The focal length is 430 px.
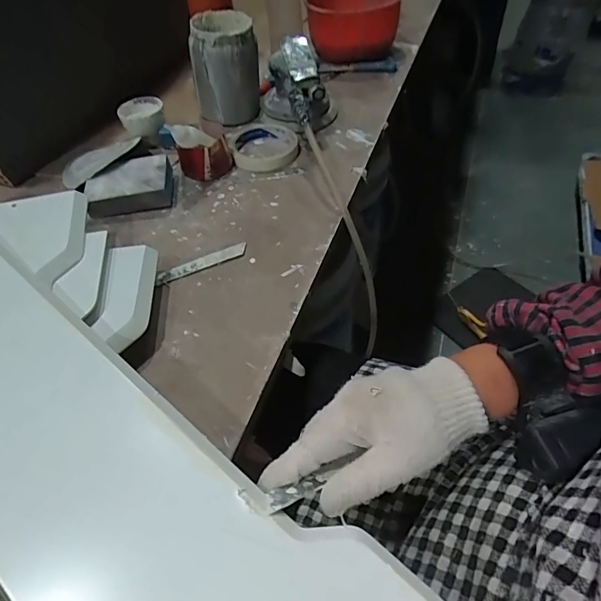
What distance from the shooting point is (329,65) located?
2.445 ft

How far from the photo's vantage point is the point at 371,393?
0.283m

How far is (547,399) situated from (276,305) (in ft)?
0.788

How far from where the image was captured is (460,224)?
182.5 cm

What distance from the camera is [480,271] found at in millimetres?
1594

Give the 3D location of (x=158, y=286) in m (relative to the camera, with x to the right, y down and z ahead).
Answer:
(-0.145, -0.014, 0.441)

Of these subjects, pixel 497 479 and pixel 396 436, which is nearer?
pixel 396 436

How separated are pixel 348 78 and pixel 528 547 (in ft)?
2.423

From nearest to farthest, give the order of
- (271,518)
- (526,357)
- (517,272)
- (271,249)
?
(271,518) → (526,357) → (271,249) → (517,272)

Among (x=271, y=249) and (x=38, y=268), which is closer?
(x=38, y=268)

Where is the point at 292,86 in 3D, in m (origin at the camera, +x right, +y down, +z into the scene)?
(-0.010, -0.277, 0.557)

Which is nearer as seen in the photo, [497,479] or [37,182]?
[497,479]

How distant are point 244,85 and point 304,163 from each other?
0.157m

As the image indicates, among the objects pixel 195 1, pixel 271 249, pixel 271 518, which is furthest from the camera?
pixel 195 1

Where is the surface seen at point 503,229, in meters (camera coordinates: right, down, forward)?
(0.868, -0.305, 1.840)

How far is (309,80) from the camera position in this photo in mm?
559

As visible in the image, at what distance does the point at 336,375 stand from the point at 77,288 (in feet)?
1.015

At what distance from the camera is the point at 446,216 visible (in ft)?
5.954

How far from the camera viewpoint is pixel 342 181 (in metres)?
0.539

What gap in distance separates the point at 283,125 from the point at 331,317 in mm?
332

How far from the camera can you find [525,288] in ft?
4.916

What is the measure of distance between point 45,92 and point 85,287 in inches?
29.92

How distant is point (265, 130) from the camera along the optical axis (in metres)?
0.622
